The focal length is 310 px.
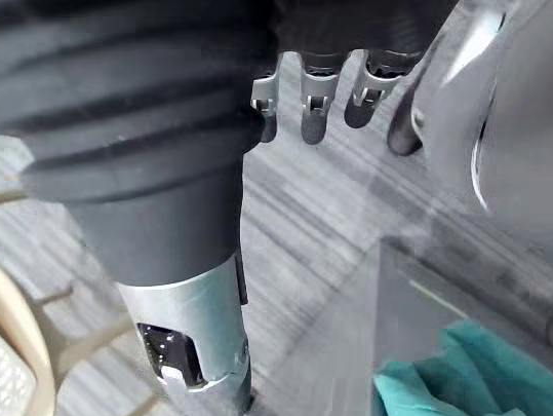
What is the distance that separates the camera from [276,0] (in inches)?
2.42

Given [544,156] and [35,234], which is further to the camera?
[35,234]

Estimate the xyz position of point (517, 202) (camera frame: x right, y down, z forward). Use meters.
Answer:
(0.116, -0.003, 0.156)

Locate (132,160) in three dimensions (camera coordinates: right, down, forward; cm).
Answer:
(-2.4, -0.8, 5.0)

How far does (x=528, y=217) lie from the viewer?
15.0cm

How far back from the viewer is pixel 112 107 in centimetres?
4.6

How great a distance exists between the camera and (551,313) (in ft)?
1.790

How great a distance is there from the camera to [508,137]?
0.146 metres

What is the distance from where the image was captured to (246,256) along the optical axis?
68.7 centimetres

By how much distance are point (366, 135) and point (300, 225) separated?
0.702ft

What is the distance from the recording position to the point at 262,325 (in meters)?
0.710

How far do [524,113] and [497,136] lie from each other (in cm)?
2.4

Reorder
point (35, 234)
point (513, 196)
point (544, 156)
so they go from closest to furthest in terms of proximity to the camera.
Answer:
point (544, 156) < point (513, 196) < point (35, 234)

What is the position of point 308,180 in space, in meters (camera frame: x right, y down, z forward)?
(0.063, -0.056, 0.621)

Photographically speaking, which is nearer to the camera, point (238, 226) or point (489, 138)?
point (238, 226)

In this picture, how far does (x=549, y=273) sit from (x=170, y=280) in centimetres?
67.4

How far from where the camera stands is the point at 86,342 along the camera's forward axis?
43.0 centimetres

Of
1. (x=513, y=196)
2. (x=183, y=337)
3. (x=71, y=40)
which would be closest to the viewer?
(x=71, y=40)

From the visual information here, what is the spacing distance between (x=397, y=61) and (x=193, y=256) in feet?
0.348

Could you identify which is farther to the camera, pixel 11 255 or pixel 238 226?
pixel 11 255

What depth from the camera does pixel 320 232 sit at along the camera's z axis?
2.080ft

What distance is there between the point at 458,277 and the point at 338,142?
32.6 centimetres

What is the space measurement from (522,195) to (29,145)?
18.4 cm
